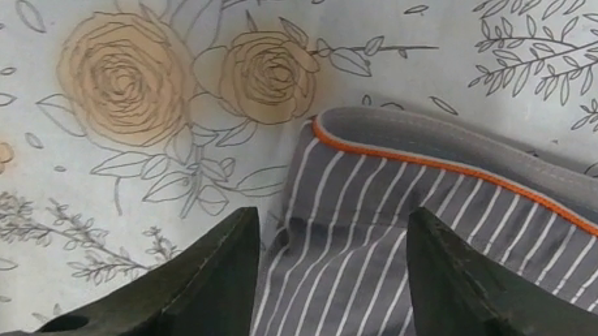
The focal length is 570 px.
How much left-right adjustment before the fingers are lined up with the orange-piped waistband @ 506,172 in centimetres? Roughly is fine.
right 5 centimeters
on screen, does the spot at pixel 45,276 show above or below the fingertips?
below
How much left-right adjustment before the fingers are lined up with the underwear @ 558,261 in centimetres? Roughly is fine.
right 7 centimeters
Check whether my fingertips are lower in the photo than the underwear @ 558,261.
no
